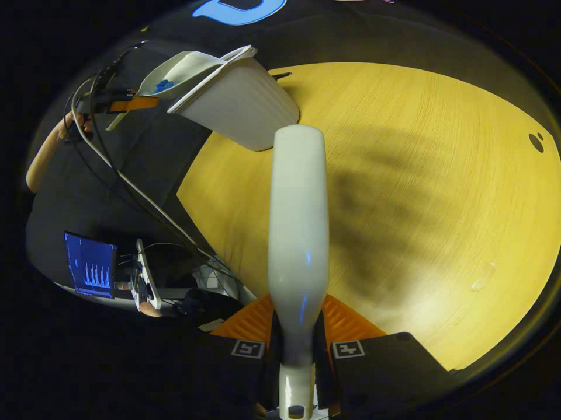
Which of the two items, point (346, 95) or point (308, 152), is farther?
point (346, 95)

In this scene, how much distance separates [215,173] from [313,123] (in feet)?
1.083

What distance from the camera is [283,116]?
0.330 metres

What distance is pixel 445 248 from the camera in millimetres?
169

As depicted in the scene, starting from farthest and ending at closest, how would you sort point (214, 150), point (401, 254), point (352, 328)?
1. point (214, 150)
2. point (401, 254)
3. point (352, 328)

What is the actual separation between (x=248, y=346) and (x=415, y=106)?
41.9 centimetres

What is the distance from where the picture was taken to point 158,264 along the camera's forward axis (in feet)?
3.578

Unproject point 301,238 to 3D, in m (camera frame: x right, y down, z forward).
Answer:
(0.011, 0.017, 0.093)

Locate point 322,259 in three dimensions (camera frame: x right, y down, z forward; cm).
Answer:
(2.2, 2.9, 9.3)

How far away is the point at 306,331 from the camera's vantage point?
0.086 metres

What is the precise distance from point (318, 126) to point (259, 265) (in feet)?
1.091

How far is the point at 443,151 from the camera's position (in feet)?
0.613

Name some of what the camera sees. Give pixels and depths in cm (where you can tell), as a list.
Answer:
- broom (297,221): 9.6 cm
- table (446,204): 17.9 cm
- lit screen (90,265)

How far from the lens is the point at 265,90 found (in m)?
0.267

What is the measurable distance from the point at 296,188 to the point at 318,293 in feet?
0.217

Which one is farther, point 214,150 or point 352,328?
point 214,150

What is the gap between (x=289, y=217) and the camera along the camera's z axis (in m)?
0.098

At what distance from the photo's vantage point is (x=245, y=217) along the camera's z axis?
40.1cm
